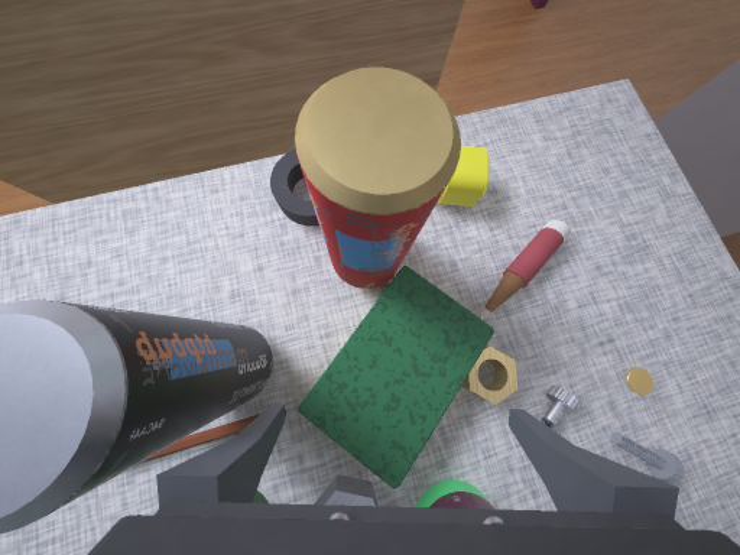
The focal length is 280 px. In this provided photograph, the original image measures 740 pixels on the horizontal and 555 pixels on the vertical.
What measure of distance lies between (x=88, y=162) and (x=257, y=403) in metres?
0.69

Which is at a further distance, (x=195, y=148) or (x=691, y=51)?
(x=691, y=51)

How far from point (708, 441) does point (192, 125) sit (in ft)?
2.63

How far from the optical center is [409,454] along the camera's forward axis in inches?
6.24

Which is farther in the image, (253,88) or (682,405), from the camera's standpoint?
(253,88)

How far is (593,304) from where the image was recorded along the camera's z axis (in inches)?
8.50

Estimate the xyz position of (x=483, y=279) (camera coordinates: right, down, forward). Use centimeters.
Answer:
(8.8, 0.2, 21.6)

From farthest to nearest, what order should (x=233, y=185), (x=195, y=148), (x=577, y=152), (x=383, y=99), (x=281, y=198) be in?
1. (x=195, y=148)
2. (x=577, y=152)
3. (x=233, y=185)
4. (x=281, y=198)
5. (x=383, y=99)

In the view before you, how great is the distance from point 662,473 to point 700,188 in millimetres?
998

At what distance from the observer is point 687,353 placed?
0.21 metres

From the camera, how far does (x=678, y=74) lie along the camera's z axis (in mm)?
1155

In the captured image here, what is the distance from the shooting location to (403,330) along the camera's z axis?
0.17 metres

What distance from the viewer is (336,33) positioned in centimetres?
46.4

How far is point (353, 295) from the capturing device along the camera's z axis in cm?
20.9

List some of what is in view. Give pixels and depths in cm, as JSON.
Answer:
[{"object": "bolt", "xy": [560, 405], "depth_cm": 18.6}, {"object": "sponge", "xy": [396, 375], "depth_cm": 16.7}, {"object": "pencil", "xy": [205, 437], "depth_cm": 17.7}, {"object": "can", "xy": [375, 166], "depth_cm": 8.2}, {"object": "nut", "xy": [500, 379], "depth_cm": 19.2}, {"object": "marker", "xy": [528, 263], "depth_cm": 20.1}]

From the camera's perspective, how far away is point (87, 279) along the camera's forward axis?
202 millimetres

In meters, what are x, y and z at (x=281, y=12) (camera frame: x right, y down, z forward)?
(-0.131, -0.392, 0.413)

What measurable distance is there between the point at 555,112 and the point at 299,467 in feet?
1.17
